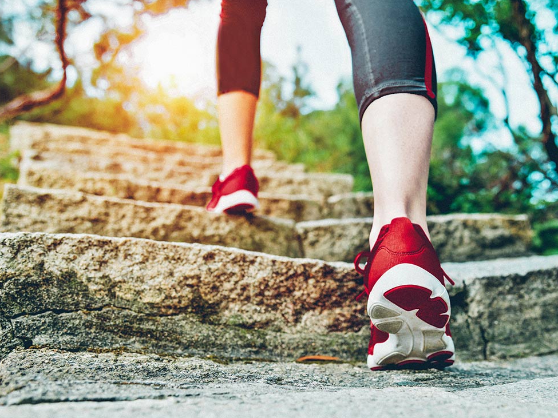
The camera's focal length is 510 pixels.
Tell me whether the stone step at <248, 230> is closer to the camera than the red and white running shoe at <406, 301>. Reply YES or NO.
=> NO.
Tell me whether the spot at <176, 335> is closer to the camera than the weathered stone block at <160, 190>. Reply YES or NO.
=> YES.
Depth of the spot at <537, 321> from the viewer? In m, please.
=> Roughly 0.82 m.
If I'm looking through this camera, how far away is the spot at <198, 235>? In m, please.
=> The depth is 0.91 m.
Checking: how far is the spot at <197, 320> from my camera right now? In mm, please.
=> The depth is 685 mm.
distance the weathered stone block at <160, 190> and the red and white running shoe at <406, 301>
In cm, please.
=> Estimated: 74 cm.
